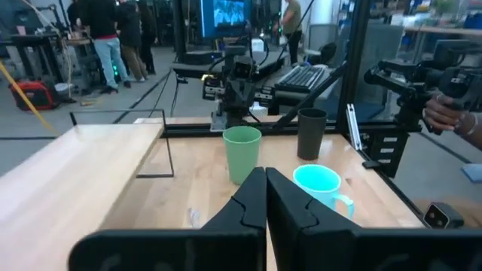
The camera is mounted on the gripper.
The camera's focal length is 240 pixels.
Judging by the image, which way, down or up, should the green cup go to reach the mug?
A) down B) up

A) down

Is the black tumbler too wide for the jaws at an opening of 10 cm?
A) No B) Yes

A) No

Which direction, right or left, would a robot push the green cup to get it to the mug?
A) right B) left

A) right

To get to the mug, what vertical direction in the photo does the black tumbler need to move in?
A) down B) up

A) down

